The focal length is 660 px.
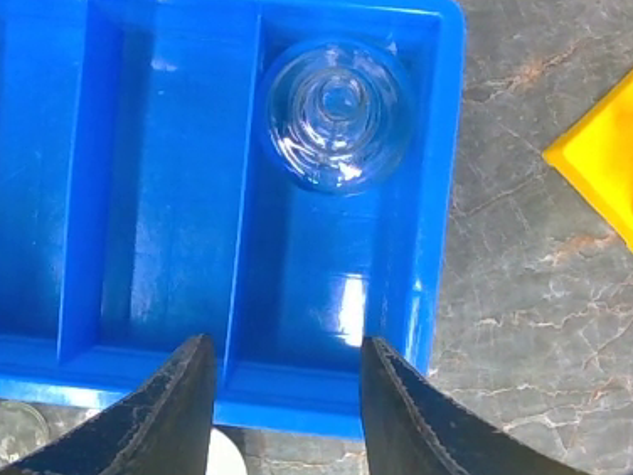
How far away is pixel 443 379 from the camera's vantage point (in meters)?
0.380

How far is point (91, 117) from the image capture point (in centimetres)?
32.9

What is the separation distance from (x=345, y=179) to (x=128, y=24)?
14.4cm

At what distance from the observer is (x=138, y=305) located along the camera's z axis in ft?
1.224

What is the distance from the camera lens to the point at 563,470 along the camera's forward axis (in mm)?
76

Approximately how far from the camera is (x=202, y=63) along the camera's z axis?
1.202 feet

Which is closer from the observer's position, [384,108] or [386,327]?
[384,108]

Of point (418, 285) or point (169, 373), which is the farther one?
point (418, 285)

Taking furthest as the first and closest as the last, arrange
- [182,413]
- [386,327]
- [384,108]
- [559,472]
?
[386,327]
[384,108]
[182,413]
[559,472]

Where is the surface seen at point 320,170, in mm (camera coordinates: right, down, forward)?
(2, -31, 314)

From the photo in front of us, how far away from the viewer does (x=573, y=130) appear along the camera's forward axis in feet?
1.205

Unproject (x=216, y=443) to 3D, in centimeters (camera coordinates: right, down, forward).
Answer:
(-5.6, 11.4, 36.0)

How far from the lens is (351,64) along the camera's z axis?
1.029 ft

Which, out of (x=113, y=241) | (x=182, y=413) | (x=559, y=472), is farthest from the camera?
(x=113, y=241)

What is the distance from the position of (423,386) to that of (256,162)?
250mm

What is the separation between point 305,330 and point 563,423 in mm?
159

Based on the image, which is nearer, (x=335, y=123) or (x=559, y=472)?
(x=559, y=472)

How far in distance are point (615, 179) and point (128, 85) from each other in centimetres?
27.1

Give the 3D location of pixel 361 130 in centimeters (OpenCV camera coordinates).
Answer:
(2.1, -5.0, 31.0)

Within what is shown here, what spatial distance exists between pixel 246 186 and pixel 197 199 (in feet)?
0.202

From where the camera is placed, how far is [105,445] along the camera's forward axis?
8.5 cm

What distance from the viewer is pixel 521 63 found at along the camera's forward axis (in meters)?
0.372
